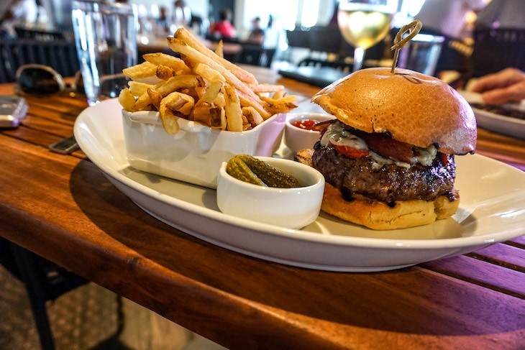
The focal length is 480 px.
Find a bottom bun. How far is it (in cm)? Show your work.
Location: (385, 212)
Opposite edges: (321, 206), (453, 213)
Size in pixels = √((453 - 321)² + (213 - 206)²) = 132 px
Real size ≈ 9.6 cm
Distance from the camera = focal length × real size / size in pixels = 480 × 9.6 / 132 = 34.9 cm
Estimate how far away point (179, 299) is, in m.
0.265
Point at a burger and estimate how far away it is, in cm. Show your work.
Location: (390, 148)
Opposite edges: (354, 223), (428, 76)
Size in pixels = √((428 - 354)² + (223 - 76)²) = 165 px
Real size ≈ 12.2 cm
Distance from the camera = focal length × real size / size in pixels = 480 × 12.2 / 165 = 35.5 cm
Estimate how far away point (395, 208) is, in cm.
35.0
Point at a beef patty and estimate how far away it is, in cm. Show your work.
Location: (385, 177)
Opposite edges: (313, 166), (453, 185)
Size in pixels = √((453 - 313)² + (185 - 166)²) = 141 px
Real size ≈ 10.6 cm
Distance from the camera = focal length × real size / size in pixels = 480 × 10.6 / 141 = 36.1 cm
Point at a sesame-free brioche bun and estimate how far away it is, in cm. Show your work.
Location: (403, 108)
Opposite edges: (322, 89), (475, 126)
Size in pixels = √((475 - 322)² + (126 - 89)²) = 157 px
Real size ≈ 11.2 cm
Distance from the camera = focal length × real size / size in pixels = 480 × 11.2 / 157 = 34.2 cm
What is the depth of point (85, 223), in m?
0.308
